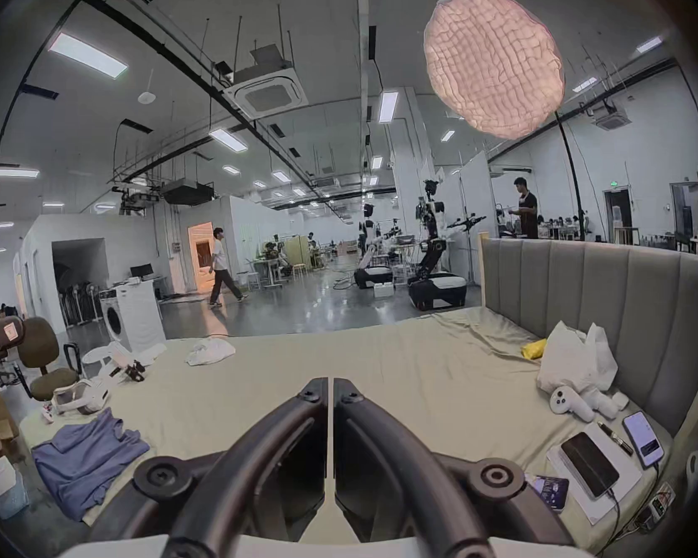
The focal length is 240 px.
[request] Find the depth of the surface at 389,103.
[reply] The distance between the lens and the surface at 389,103 is 359.6 centimeters.
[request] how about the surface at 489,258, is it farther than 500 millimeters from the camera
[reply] yes
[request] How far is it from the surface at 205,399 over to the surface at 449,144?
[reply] The segment joining the surface at 205,399 and the surface at 449,144 has a length of 863.9 centimeters.
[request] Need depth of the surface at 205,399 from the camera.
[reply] Along the camera's viewing axis, the surface at 205,399 is 60.5 centimeters out.
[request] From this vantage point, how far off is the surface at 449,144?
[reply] The surface at 449,144 lies at roughly 665.1 centimeters from the camera.
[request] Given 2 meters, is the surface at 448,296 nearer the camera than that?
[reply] no
